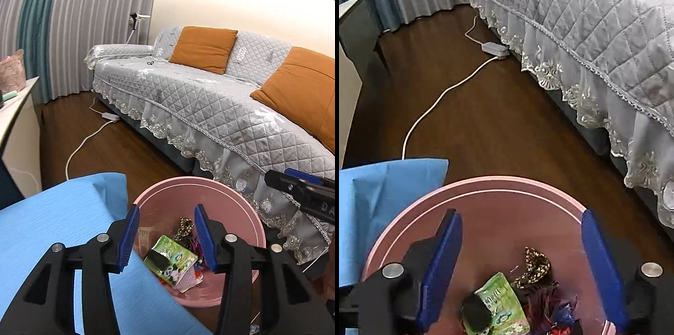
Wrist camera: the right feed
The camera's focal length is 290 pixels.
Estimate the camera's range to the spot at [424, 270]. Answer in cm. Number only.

8.2

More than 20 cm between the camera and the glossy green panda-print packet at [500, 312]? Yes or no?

yes

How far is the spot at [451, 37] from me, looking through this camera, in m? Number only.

1.442

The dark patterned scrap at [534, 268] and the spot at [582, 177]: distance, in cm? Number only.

30.6

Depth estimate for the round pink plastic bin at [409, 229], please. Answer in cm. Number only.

31.3

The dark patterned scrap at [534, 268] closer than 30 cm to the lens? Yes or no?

no

